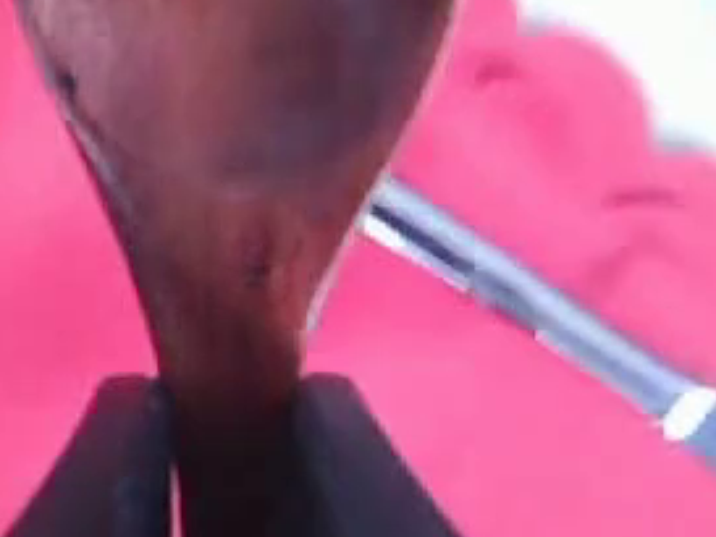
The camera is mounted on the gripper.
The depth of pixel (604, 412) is 11 in.
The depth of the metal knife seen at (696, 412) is 11 in.
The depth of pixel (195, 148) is 4 in.
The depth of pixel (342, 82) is 4 in.
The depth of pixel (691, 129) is 11 in.
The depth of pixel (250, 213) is 4 in.
